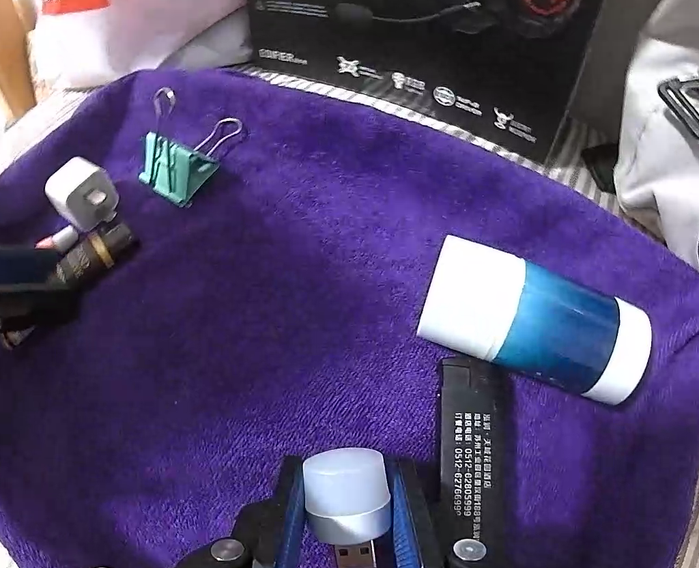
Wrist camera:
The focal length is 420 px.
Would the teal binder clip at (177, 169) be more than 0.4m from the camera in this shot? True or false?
False.
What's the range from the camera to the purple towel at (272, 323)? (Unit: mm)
The purple towel at (272, 323) sits about 152mm away.
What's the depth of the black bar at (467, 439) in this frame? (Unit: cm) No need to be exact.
The black bar at (467, 439) sits about 12cm away.
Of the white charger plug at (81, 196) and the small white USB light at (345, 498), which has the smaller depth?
The small white USB light is closer to the camera.
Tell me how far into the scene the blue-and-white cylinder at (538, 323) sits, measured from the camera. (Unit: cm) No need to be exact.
It's about 12cm away.
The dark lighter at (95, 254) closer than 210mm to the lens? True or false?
True.
